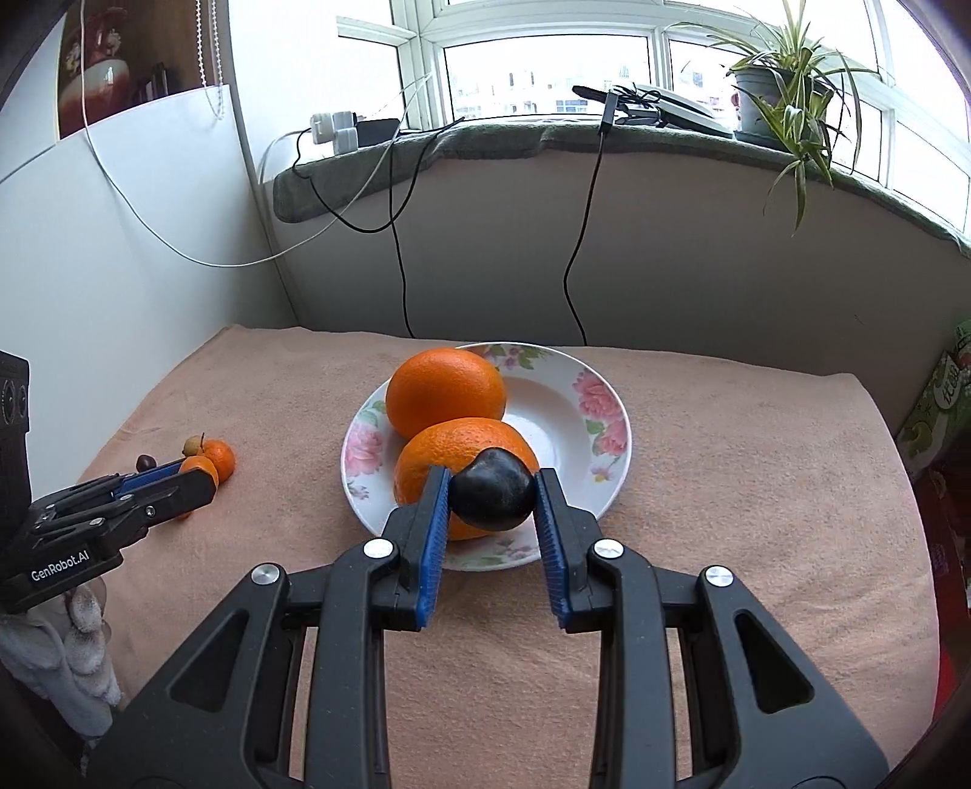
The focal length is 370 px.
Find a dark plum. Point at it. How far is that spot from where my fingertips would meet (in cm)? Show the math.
Where the fingertips would meet: at (491, 486), depth ≈ 12.9 cm
Dark plum: at (493, 495), depth ≈ 10.9 cm
Forward = object depth - fingertip depth = 10.9 - 12.9 = -2.0 cm
Right of the fingertips ≈ 0.1 cm
Down from the fingertips ≈ -0.3 cm
Distance = sqrt(forward^2 + right^2 + down^2) = sqrt((-2.0)^2 + 0.1^2 + (-0.3)^2) = 2.0 cm
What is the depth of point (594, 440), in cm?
22.1
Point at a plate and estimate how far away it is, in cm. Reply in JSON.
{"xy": [610, 437], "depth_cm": 21.4}
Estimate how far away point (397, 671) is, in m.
0.138
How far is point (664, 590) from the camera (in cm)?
6.6
